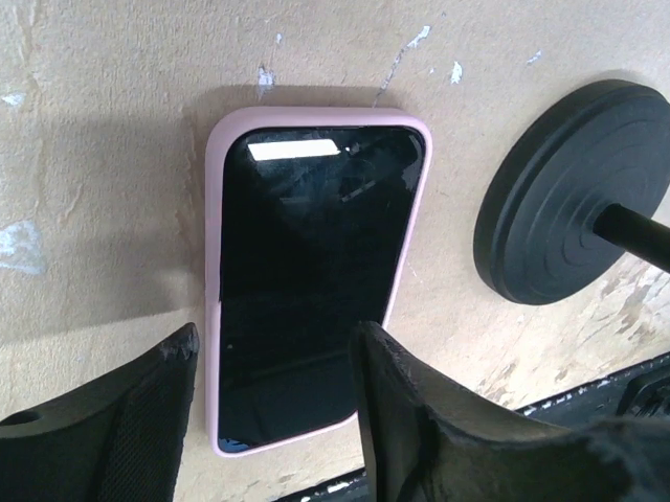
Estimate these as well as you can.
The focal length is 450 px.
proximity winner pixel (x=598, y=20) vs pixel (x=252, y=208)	pixel (x=252, y=208)
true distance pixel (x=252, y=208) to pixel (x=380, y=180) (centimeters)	4.5
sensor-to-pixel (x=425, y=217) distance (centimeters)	19.0
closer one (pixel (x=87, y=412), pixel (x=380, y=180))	pixel (x=87, y=412)
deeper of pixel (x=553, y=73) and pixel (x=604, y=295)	pixel (x=604, y=295)
